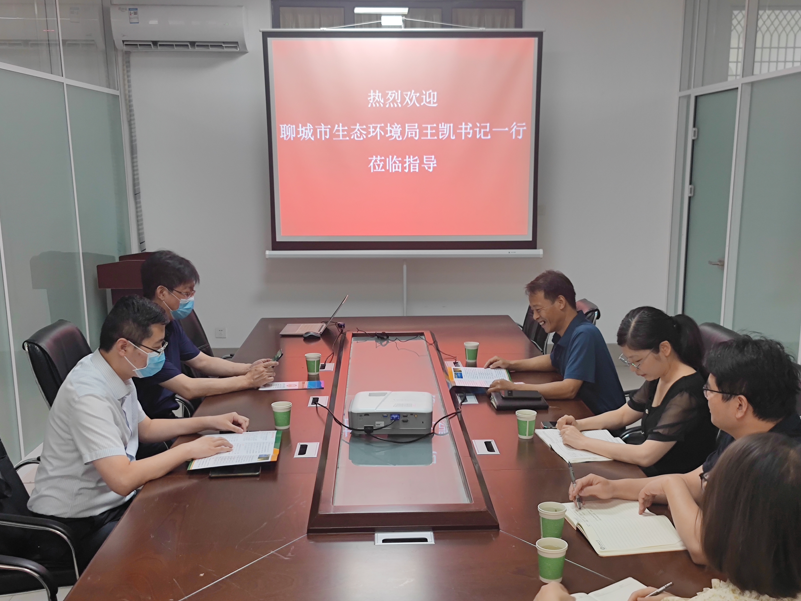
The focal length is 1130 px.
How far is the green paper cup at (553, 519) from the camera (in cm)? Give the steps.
Edges: (551, 501), (552, 537)
True size ≈ 8.8 cm
Apparent size = √((552 − 551)² + (537 − 501)²) = 36 px
Depth = focal length × true size ÷ apparent size = 1130 × 8.8 ÷ 36 = 276.2 cm
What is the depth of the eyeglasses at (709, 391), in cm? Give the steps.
Edges: (702, 386), (736, 395)
True size ≈ 8.6 cm
Apparent size = √((736 − 702)² + (395 − 386)²) = 35 px
Depth = focal length × true size ÷ apparent size = 1130 × 8.6 ÷ 35 = 277.7 cm
